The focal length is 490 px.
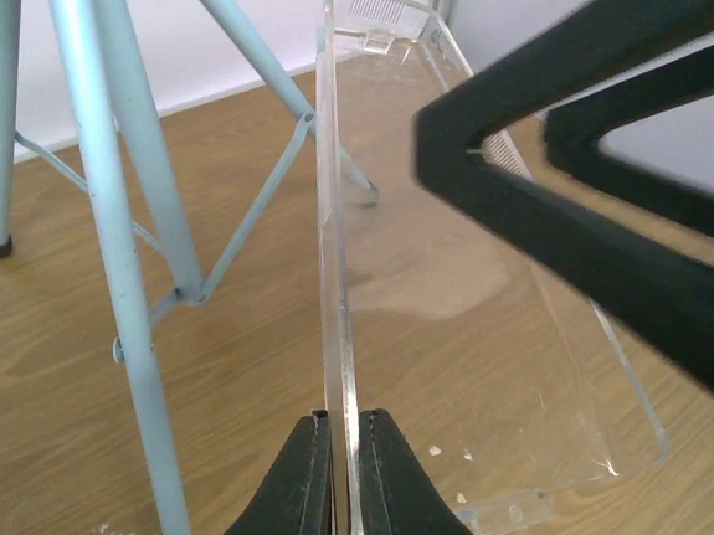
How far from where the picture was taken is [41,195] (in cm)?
43.2

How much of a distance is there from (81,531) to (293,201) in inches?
11.63

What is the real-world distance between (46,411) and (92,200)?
0.216 metres

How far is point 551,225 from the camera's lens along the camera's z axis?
77 mm

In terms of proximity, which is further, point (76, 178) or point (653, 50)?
point (76, 178)

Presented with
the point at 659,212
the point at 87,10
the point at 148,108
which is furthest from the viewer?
the point at 148,108

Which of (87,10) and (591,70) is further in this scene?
(87,10)

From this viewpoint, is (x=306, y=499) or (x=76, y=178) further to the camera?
(x=76, y=178)

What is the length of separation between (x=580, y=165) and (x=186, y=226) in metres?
0.227

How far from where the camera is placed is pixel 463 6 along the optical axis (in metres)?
0.649

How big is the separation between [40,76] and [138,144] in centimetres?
31.0

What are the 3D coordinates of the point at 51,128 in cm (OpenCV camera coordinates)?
(-31.0, -14.1, 48.2)

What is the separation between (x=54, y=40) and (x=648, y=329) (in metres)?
0.528

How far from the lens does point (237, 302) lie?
0.380m

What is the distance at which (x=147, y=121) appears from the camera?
0.226m

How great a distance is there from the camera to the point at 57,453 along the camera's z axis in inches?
11.81

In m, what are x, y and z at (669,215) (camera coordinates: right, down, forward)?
(0.080, -0.013, 0.125)

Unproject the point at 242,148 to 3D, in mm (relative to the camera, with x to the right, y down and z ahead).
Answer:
(-116, -121, 493)

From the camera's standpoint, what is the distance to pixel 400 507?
0.201ft

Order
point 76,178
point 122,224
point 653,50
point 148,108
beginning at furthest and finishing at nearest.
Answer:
point 76,178
point 148,108
point 122,224
point 653,50

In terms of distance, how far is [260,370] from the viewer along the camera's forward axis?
0.346 metres

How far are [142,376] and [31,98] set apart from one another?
0.395 m

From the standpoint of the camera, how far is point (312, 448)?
3.09 inches
